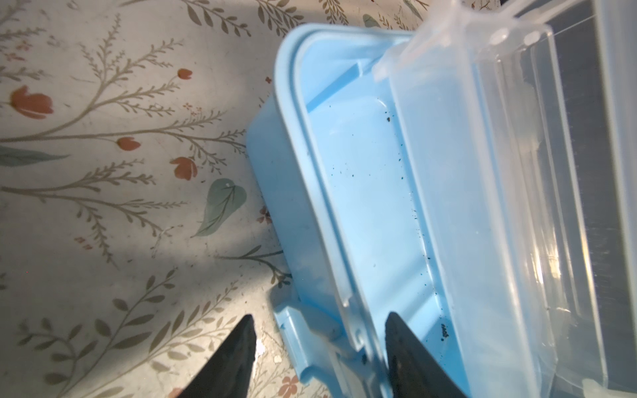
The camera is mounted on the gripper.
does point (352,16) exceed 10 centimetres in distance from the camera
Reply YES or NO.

YES

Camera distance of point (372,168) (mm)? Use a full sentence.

The distance between the lens and point (372,168) is 174 millimetres.

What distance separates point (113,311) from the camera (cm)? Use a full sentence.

Point (113,311) is at a depth of 9.8 centimetres.

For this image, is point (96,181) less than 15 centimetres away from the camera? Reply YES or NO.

YES

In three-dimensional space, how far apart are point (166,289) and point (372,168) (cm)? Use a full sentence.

The Euclidean distance from point (166,289) to point (372,168) measures 14.6 centimetres.

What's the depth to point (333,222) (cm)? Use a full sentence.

Seen from the camera, point (333,222) lies at a depth of 7.8 centimetres.

